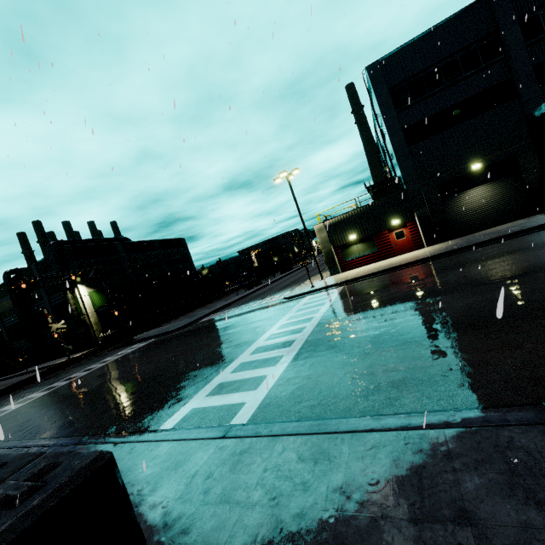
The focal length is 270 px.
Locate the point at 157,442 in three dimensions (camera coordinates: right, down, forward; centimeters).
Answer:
(-252, 371, 595)

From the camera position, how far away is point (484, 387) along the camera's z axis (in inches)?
177

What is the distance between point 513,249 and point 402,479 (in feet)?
46.8

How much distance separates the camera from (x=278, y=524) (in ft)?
10.2

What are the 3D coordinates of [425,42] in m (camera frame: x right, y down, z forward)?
(11.10, -16.73, 19.80)

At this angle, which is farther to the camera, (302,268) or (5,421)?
(302,268)

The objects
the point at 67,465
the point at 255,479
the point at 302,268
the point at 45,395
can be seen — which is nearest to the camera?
the point at 67,465

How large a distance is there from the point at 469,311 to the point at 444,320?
782 mm

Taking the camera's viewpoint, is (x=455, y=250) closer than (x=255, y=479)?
No

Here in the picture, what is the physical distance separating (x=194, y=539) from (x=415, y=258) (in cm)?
1893

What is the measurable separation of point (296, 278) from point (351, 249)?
16535mm

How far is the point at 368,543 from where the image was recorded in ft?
8.56

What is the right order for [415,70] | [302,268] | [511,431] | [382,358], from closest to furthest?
[511,431], [382,358], [415,70], [302,268]

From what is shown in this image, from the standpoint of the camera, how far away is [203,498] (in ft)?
12.8

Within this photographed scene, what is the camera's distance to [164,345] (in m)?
20.8

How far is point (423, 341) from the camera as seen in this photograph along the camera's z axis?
6832mm

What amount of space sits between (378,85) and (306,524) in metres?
26.3

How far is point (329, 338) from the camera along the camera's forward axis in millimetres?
9469

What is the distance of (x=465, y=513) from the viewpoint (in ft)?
8.46

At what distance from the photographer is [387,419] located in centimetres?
414

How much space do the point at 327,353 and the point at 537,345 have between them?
4670 mm

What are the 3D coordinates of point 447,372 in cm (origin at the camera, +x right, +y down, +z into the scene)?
(338, 193, 526)

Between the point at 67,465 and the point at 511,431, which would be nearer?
the point at 67,465
